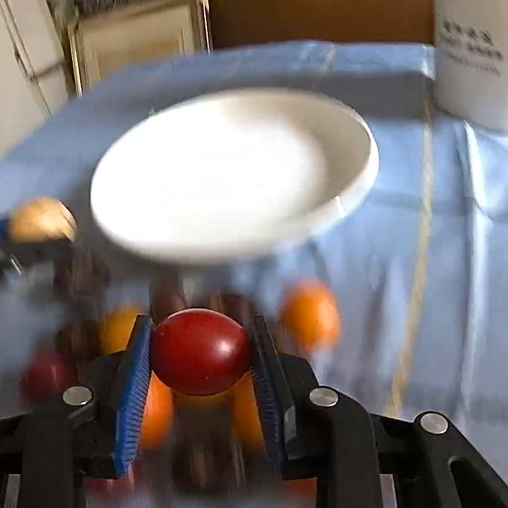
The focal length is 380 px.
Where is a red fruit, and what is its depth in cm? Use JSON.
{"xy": [201, 351], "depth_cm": 11.3}
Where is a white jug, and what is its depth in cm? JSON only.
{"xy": [488, 19], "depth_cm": 24.9}
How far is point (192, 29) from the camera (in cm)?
116.2
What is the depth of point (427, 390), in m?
0.17
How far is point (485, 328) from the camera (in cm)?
18.1
